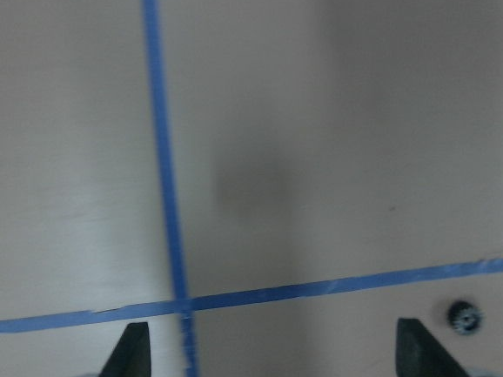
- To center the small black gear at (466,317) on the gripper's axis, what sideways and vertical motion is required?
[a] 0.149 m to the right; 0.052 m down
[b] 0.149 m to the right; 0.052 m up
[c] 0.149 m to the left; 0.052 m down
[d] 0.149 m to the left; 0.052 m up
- a
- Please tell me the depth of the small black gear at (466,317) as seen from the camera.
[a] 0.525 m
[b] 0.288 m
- b
